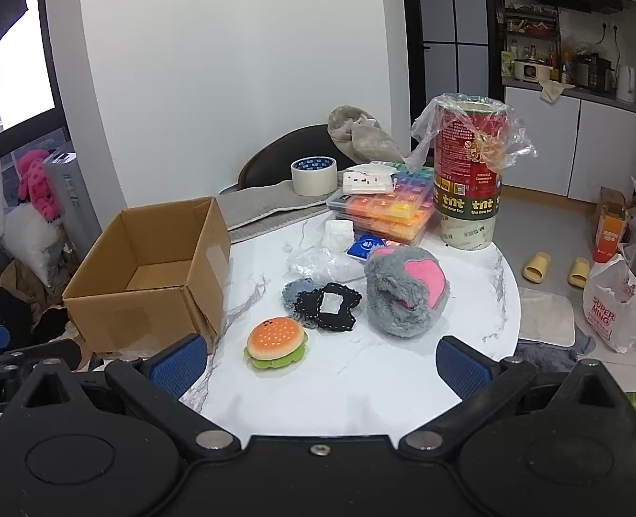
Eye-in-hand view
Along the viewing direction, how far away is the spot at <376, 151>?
932 mm

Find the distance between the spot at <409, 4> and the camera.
2002 mm

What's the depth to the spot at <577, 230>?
1690 mm

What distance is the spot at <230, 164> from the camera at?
1108 mm

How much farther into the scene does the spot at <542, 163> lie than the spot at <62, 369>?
1759 mm

